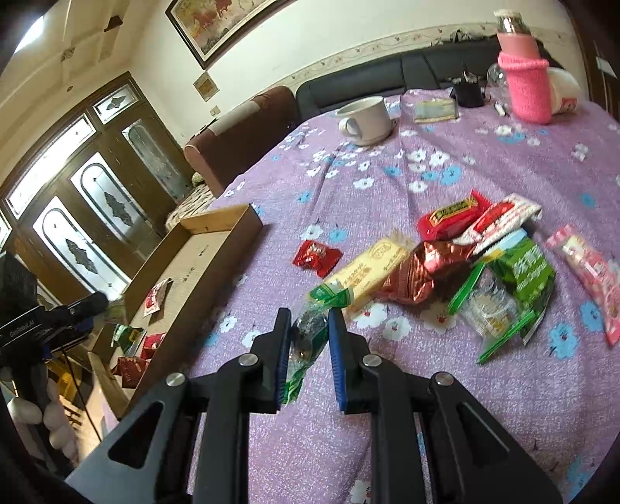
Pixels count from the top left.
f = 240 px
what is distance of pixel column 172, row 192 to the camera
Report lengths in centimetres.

Around 281.1 centimetres

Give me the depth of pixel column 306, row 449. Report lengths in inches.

Around 4.2 inches

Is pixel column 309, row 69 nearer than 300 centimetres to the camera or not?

Yep

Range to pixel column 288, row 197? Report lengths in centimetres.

Around 33.5 centimetres

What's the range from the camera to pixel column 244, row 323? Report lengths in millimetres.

Around 206 millimetres

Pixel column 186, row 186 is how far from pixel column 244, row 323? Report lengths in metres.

Around 3.389 metres

